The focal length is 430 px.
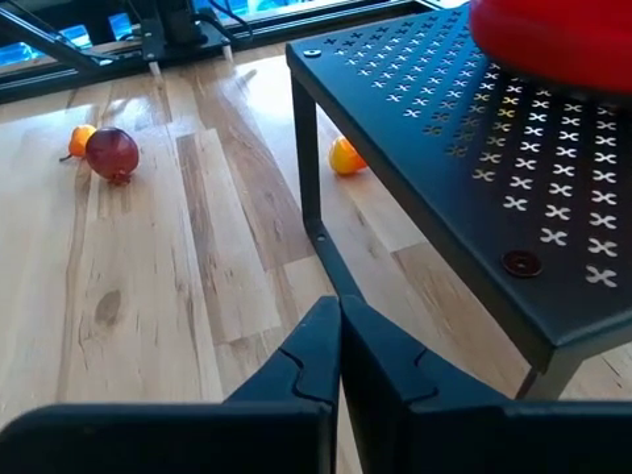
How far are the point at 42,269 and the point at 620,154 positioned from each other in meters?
0.366

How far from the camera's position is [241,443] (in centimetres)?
3.5

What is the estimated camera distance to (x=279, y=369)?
2.66 inches

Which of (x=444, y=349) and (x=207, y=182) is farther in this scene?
(x=207, y=182)

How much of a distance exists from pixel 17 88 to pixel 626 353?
2.392 feet

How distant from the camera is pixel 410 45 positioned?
0.752 ft

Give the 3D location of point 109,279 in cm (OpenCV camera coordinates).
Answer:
(-15.2, 3.2, 31.1)

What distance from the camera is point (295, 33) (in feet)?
2.166

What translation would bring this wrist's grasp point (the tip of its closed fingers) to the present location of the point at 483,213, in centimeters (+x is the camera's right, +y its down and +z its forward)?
(4.2, -2.6, 1.8)

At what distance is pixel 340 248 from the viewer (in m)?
0.315

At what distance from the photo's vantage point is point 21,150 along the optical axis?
47.2 centimetres

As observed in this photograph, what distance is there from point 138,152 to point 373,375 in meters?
0.393

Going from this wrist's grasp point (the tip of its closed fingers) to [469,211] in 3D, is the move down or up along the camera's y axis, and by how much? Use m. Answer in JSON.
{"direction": "up", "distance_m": 0.026}

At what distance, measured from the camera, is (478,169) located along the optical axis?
14.4cm

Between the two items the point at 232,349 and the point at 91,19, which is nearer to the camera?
the point at 232,349

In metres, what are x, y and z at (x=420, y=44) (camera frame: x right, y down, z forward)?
(0.055, -0.102, 0.229)

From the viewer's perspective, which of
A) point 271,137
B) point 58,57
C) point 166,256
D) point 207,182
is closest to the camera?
point 166,256

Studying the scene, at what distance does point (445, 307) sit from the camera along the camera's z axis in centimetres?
26.7

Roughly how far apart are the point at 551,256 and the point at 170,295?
0.808 ft

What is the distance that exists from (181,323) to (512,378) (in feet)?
0.653

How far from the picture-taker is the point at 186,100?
531 mm

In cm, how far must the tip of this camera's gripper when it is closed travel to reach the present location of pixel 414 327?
16.2

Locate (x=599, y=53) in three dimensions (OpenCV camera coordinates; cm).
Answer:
(9.6, -6.2, 14.8)

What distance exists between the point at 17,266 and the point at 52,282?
0.143ft

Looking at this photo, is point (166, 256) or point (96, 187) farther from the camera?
point (96, 187)

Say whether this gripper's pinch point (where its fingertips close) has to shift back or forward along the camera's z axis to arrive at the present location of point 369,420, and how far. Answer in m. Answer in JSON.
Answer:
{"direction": "back", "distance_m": 0.033}

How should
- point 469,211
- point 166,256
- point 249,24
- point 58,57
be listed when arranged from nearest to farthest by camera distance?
point 469,211, point 166,256, point 58,57, point 249,24
